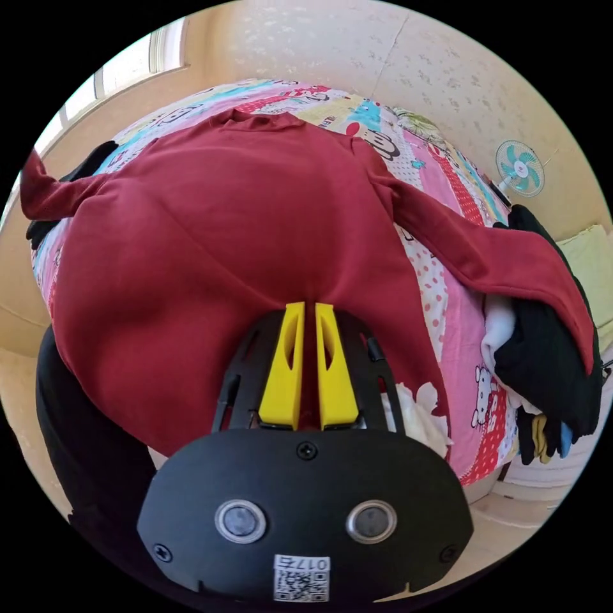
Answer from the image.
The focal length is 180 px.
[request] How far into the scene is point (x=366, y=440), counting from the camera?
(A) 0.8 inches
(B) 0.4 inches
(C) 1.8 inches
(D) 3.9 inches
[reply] C
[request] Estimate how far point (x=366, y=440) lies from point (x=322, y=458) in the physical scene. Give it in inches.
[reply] 0.6 inches.
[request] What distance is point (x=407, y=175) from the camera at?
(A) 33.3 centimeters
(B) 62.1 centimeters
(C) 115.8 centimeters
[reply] A
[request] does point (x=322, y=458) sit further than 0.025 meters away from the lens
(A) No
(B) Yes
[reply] B
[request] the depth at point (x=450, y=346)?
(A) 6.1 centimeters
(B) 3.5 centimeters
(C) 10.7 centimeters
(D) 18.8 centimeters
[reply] D
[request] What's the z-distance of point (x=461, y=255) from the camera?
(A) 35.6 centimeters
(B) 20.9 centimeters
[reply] B
